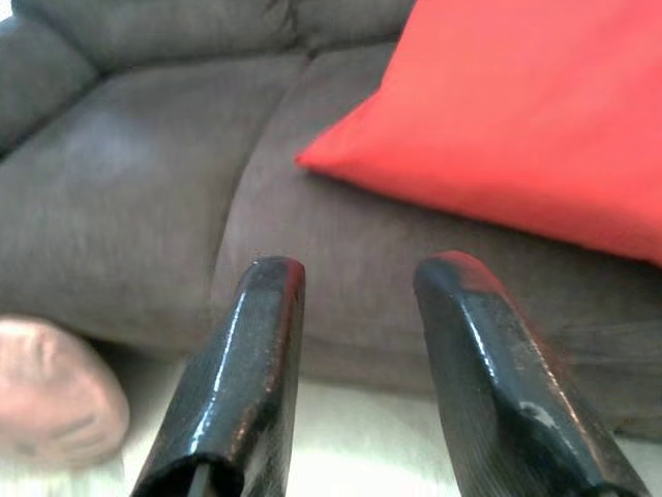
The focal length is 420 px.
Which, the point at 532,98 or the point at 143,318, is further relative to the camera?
the point at 143,318

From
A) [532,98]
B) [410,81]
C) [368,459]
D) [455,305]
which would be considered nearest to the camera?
[455,305]

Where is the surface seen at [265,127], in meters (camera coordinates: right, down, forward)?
(-0.097, -0.167, 0.591)

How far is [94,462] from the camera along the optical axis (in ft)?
2.477

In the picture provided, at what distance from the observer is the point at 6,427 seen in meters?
0.638

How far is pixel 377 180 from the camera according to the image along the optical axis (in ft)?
1.320

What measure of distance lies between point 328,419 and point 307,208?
0.443 m

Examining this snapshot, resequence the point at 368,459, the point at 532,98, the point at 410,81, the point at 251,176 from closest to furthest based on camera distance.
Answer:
1. the point at 532,98
2. the point at 410,81
3. the point at 251,176
4. the point at 368,459

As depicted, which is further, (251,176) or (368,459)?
(368,459)

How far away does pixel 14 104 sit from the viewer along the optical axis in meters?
0.789

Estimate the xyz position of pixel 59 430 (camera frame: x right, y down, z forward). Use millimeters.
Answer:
(-439, 293, 665)

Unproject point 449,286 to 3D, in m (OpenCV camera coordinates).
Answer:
(0.021, 0.007, 0.078)

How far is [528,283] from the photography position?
372mm

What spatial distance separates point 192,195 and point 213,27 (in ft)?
1.457

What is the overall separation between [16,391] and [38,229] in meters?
0.257

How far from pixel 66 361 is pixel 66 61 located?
616 millimetres

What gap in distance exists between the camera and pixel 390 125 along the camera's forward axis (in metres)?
0.381

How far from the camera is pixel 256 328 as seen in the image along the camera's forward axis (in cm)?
6.5

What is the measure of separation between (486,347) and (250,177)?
0.495 metres

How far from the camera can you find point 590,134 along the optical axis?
0.309 meters

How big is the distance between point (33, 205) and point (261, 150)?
1.108 ft

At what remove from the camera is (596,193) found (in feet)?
0.989
